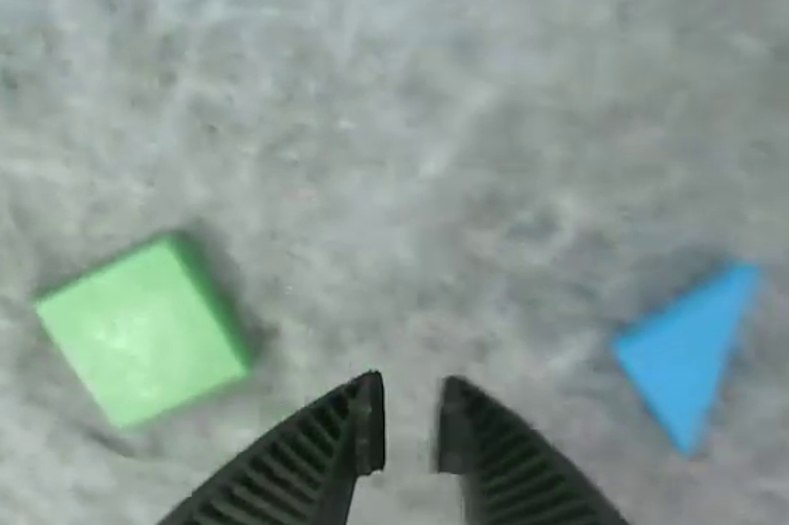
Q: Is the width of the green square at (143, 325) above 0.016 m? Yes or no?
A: yes
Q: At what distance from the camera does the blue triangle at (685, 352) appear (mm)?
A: 147 mm
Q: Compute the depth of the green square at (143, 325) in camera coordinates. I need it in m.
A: 0.146 m
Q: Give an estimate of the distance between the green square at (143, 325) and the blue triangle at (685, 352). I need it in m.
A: 0.124 m
